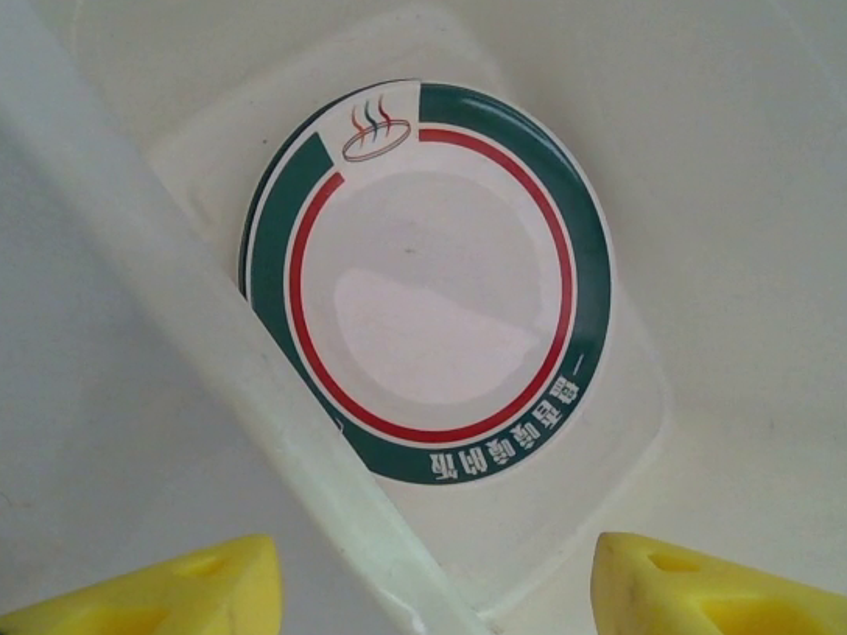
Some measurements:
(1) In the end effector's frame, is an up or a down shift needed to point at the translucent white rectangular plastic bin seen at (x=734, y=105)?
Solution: up
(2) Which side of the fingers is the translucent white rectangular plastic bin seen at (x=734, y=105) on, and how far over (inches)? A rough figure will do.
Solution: 5 to the right
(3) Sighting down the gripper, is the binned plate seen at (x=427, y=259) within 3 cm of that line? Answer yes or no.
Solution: Yes
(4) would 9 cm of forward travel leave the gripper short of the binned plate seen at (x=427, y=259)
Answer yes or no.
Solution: Yes
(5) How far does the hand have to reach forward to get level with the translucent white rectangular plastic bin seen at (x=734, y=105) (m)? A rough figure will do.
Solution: 0.18
